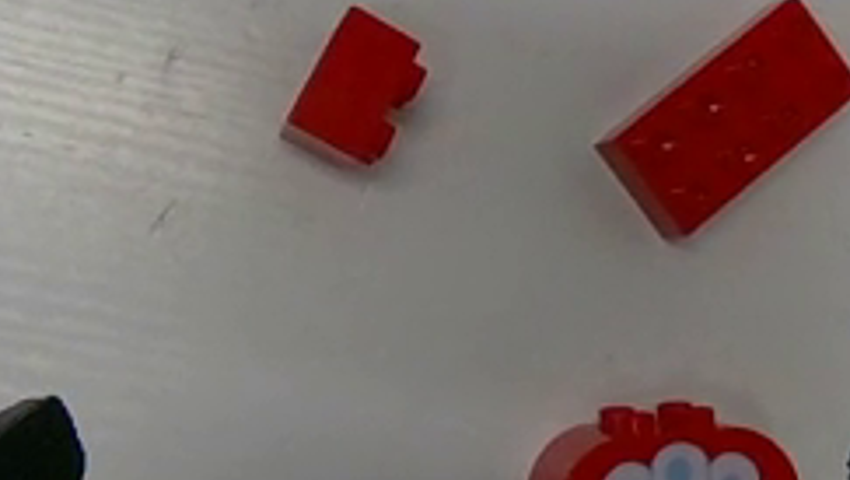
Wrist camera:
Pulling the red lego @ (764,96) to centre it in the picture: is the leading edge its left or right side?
Left.
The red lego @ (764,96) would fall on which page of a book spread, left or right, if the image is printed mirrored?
Left.
